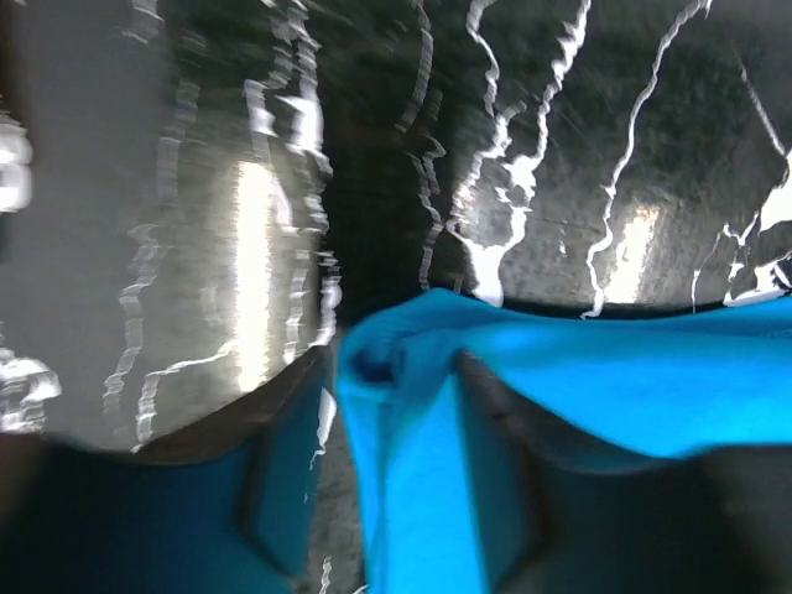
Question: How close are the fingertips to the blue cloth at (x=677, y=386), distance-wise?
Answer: Approximately 94 millimetres.

